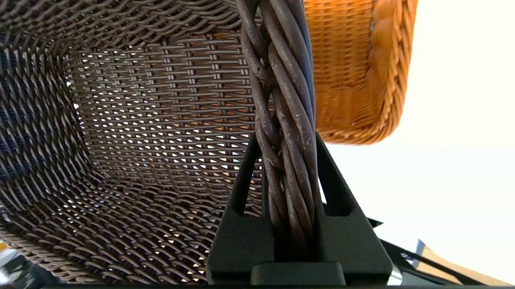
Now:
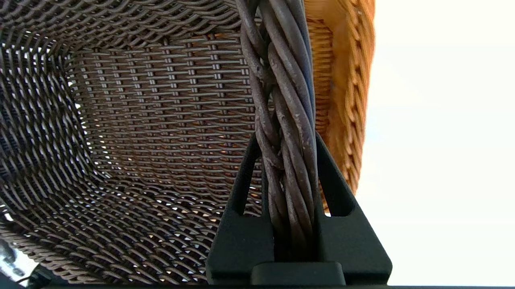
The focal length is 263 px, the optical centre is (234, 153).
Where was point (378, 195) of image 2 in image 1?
[409, 152]
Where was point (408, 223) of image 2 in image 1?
[441, 183]
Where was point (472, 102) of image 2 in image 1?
out of view
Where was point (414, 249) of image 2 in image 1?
[447, 211]
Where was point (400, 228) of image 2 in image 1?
[432, 189]
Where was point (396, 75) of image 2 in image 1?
[430, 26]
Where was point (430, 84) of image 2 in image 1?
[470, 32]
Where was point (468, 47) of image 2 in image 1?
out of view
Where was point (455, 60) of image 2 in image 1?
out of view
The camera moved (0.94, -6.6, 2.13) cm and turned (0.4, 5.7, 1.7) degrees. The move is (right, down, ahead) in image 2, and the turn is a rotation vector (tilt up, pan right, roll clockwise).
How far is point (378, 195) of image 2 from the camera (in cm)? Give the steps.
Same point in image 1: (409, 152)
Lens distortion: too large to triangulate
Depth ~ 36.4 cm
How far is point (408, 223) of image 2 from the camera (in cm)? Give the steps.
Same point in image 1: (441, 183)
Lens distortion: too large to triangulate
Depth ~ 36.9 cm
